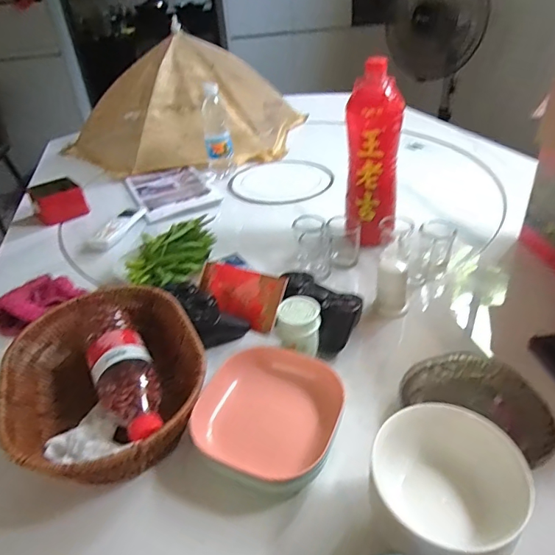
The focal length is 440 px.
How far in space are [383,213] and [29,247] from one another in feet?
2.262

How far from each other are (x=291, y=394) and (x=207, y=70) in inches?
42.90

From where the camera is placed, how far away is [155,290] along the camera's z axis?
1.990 ft

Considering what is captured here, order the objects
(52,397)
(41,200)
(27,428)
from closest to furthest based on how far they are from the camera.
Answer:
(27,428)
(52,397)
(41,200)

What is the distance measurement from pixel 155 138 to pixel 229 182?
0.260 m

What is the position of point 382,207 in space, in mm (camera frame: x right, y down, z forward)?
(181, -122, 743)

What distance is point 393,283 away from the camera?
60.9 cm

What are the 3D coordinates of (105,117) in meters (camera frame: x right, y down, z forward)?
(-0.566, -0.530, 1.438)

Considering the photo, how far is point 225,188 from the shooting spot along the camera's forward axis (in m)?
1.102

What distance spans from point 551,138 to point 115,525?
2.446 feet

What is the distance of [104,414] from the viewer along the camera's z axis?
1.630 ft

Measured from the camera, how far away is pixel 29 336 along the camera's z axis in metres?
0.563

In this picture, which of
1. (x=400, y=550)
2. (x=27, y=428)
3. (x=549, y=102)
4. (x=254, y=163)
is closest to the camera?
(x=400, y=550)

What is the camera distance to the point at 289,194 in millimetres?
1152

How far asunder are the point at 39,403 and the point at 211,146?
72.9cm

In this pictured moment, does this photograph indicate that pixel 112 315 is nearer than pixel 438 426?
No

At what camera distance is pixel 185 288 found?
63.5cm

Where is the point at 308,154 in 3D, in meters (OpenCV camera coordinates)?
(0.104, -0.417, 1.462)

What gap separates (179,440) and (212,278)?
25.0cm

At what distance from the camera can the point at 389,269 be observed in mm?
608

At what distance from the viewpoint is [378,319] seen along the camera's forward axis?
2.023ft

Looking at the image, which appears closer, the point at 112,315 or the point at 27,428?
the point at 27,428

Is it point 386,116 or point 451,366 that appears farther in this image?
point 386,116
